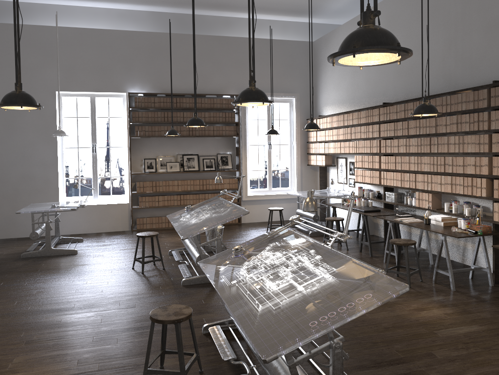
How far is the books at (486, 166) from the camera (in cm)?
537.6
